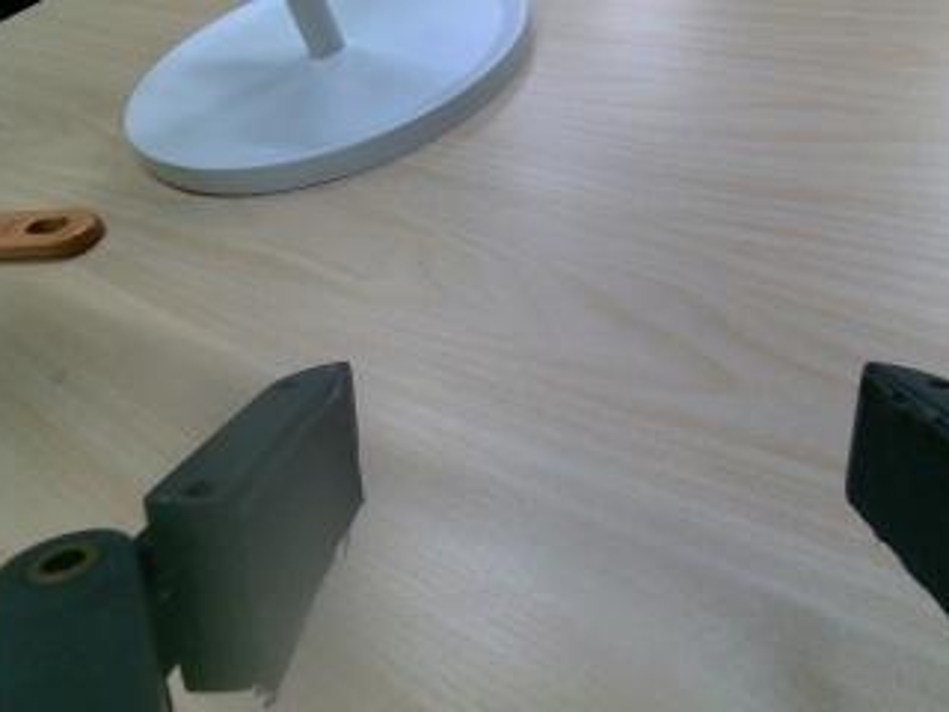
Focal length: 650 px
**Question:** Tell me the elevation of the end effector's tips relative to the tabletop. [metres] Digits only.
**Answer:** 0.050

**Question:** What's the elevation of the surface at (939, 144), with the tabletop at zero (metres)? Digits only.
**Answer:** 0.000

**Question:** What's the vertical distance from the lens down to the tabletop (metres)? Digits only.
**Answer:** 0.143

